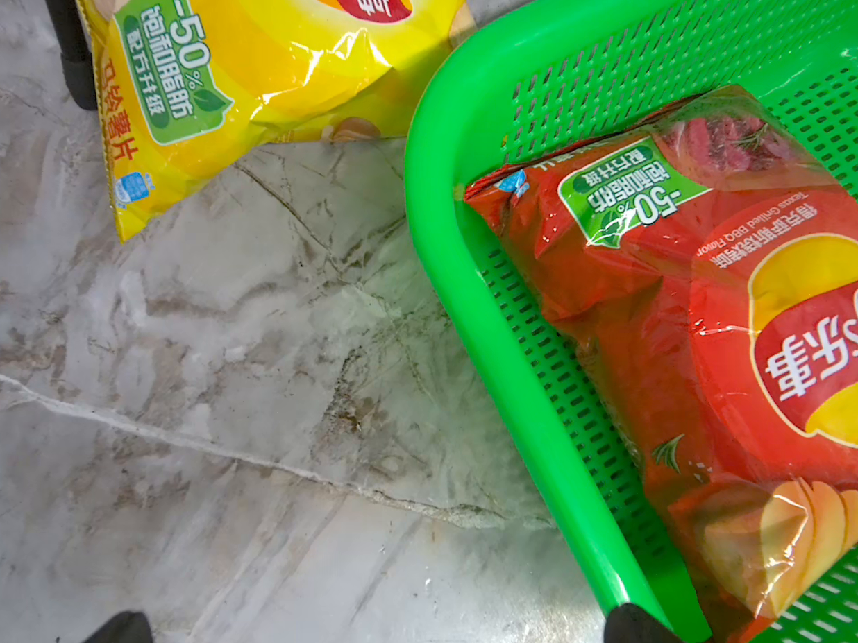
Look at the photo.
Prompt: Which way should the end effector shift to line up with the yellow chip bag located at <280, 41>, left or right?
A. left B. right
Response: A

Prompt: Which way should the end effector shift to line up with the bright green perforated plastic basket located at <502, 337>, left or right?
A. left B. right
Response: B

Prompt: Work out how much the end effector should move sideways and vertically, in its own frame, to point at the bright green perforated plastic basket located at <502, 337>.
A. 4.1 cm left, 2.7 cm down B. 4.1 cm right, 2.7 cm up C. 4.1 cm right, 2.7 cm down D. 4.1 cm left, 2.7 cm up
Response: B

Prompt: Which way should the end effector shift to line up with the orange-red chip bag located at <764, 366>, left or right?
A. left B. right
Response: B

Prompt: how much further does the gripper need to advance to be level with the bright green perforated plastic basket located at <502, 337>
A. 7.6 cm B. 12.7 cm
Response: A

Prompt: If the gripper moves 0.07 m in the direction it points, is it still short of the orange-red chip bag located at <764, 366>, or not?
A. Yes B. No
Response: A

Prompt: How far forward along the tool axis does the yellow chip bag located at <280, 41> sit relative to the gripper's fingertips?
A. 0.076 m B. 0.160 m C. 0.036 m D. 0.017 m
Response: B

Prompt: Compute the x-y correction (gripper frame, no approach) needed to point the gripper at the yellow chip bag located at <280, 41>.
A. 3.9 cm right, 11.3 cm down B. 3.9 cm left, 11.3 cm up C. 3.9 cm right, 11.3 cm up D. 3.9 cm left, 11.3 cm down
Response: B

